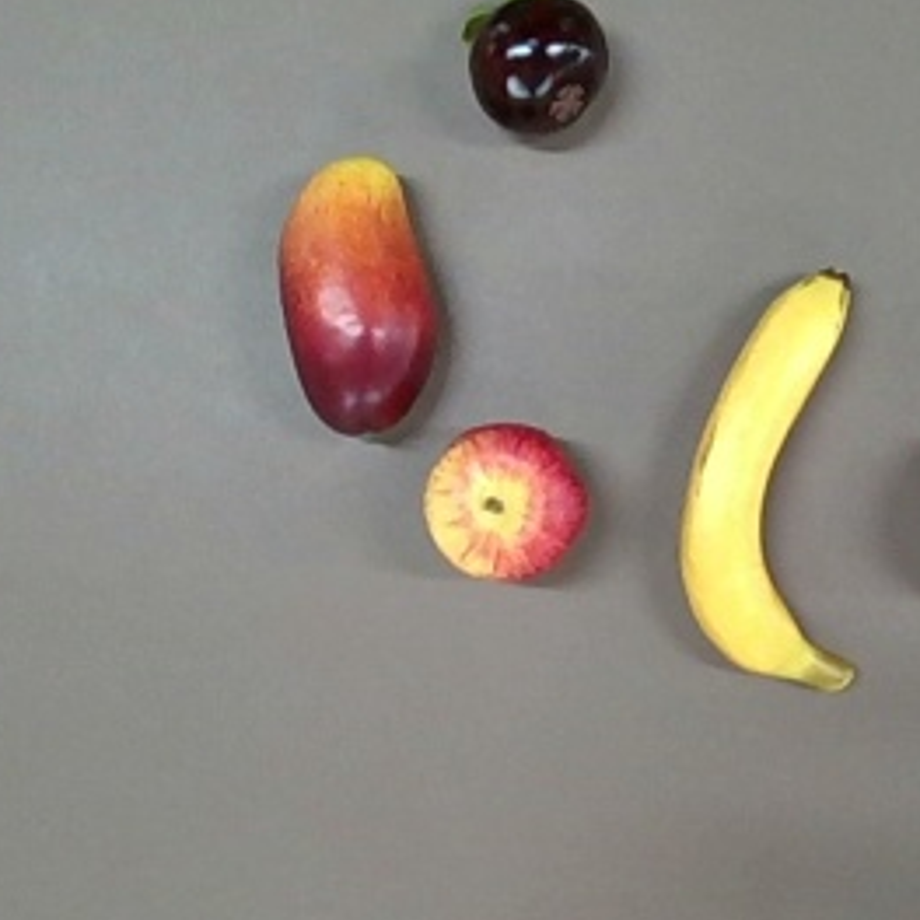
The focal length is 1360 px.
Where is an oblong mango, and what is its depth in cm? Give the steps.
Location: (358, 299)
Endpoints: (326, 166), (392, 431)
Size in pixels = √((392 - 326)² + (431 - 166)²) = 273 px
True size ≈ 11.9 cm
Depth = focal length · true size / size in pixels = 1360 · 11.9 / 273 = 59.3 cm
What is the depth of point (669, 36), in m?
0.617
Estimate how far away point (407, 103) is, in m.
0.626
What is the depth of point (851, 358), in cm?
63.1
